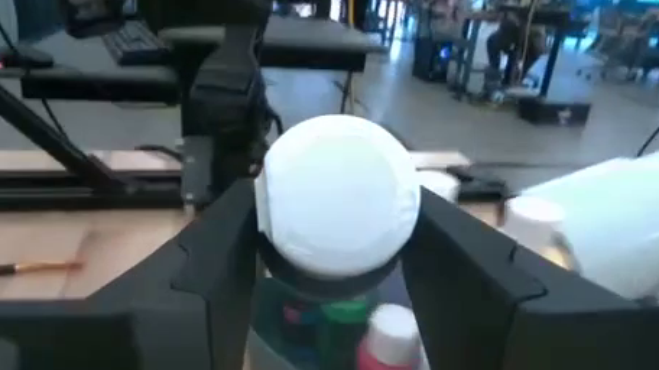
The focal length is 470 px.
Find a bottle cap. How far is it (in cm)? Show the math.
Location: (336, 198)
Opposite edges: (338, 114), (338, 278)
Size in pixels = 278 - 114 = 164 px
Actual size ≈ 3.1 cm
Depth = focal length · actual size / size in pixels = 470 · 3.1 / 164 = 8.9 cm
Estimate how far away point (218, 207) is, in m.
0.090
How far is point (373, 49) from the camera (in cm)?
95.3
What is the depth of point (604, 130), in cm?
398.5
